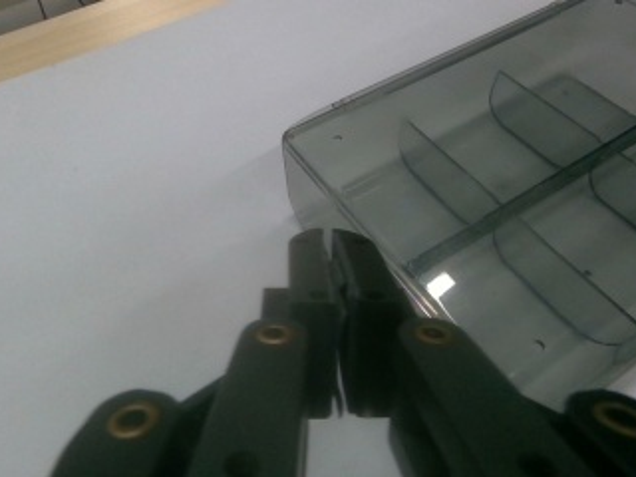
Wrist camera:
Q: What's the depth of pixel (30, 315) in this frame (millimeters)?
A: Approximately 169 mm
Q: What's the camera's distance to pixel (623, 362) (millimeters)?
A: Approximately 164 mm
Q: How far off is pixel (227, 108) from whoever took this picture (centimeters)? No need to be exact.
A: Approximately 24 cm
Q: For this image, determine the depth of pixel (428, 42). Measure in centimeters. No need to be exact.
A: Approximately 27 cm
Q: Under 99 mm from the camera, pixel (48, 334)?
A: Nope
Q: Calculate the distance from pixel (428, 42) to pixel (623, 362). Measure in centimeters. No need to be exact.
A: Approximately 20 cm
